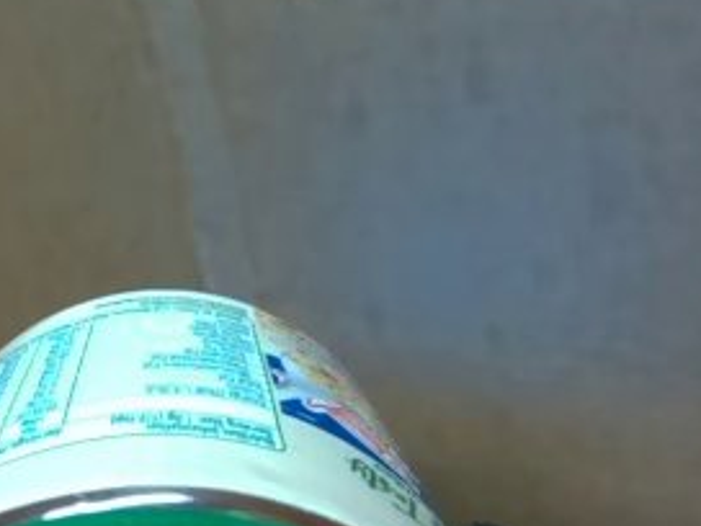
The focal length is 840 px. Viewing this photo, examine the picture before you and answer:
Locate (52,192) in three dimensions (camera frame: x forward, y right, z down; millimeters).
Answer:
(226, -84, -20)

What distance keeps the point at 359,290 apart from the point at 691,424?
75 millimetres

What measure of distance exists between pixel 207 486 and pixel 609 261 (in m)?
0.130

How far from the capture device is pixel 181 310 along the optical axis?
0.327 ft

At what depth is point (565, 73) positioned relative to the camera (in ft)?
0.556

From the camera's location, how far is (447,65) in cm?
17.6

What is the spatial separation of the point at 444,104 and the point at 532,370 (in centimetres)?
6.3

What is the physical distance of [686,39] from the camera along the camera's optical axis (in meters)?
0.161

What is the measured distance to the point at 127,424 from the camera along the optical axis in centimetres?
7.5

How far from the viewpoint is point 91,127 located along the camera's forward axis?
213 mm

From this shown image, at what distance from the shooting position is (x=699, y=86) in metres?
0.163

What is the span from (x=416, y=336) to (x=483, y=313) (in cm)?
1.7

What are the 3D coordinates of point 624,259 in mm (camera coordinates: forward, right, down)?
(181, 53, -1)

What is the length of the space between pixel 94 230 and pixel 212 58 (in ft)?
0.214

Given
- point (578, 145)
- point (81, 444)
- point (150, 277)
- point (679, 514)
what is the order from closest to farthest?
point (81, 444) < point (578, 145) < point (679, 514) < point (150, 277)

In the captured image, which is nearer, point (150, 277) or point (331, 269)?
point (331, 269)

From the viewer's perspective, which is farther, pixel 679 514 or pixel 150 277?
pixel 150 277

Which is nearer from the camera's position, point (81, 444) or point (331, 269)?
point (81, 444)

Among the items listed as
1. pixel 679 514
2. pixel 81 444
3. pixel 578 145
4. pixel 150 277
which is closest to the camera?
pixel 81 444

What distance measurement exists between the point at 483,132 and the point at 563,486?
8.6 centimetres

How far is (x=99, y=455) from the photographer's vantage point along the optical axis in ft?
0.233

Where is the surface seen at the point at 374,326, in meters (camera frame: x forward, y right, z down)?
(0.207, 0.005, 0.015)

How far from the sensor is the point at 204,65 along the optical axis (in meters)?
0.194
